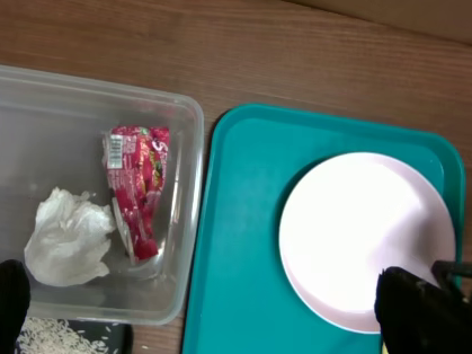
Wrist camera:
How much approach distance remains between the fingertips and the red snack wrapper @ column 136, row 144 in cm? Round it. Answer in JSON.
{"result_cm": 27}
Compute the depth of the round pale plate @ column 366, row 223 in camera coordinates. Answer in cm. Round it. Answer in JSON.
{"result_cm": 42}
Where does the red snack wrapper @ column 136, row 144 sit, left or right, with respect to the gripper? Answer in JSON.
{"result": "left"}
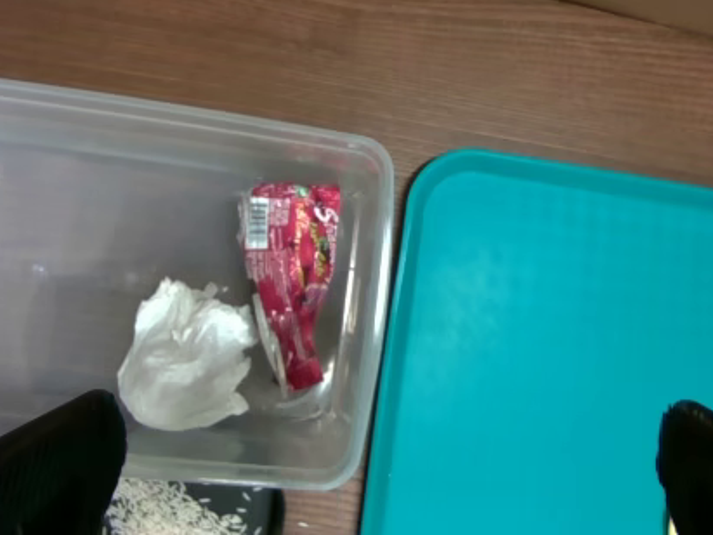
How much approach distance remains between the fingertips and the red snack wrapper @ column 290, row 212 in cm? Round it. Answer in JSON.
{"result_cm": 27}
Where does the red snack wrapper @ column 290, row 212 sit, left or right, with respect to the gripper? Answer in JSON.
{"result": "left"}
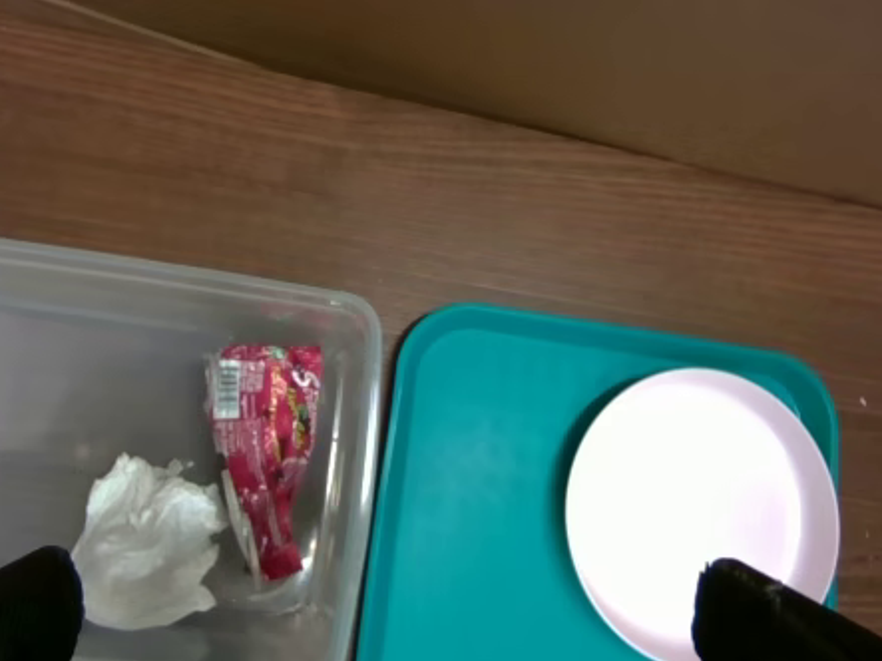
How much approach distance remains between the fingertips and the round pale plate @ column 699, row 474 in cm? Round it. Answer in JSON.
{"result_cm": 28}
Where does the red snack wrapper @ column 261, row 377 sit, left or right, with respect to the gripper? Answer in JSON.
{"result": "left"}
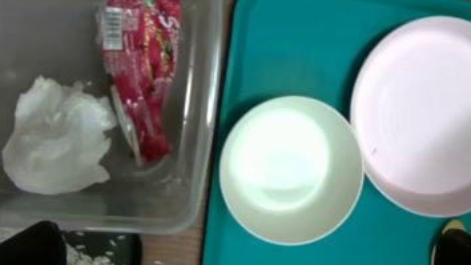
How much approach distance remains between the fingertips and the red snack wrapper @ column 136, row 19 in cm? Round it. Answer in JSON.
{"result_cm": 27}
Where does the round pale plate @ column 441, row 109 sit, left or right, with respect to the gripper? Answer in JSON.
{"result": "right"}
